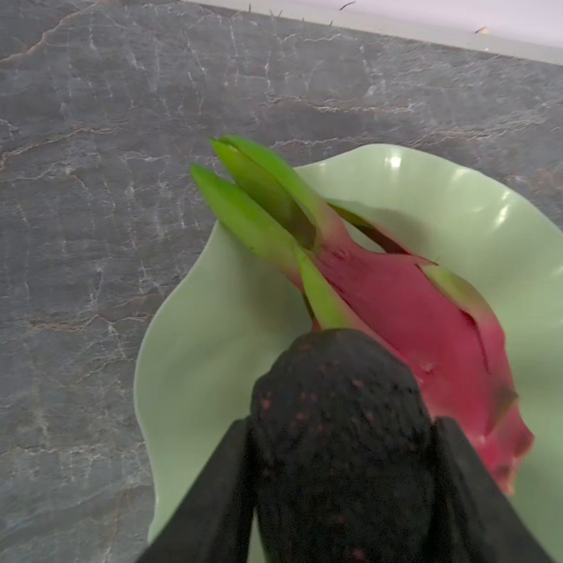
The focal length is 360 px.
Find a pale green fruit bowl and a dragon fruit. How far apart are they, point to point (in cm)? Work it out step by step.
Pale green fruit bowl: at (232, 316), depth ≈ 16.3 cm
Dragon fruit: at (389, 294), depth ≈ 14.6 cm
Gap across the image ≈ 6.9 cm
Depth gap = 16.3 - 14.6 = 1.7 cm
Distance = sqrt(gap across the image^2 + depth gap^2) = sqrt(6.9^2 + 1.7^2) = 7.1 cm
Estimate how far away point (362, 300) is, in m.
0.145
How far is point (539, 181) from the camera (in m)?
0.283
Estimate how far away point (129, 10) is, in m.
0.249
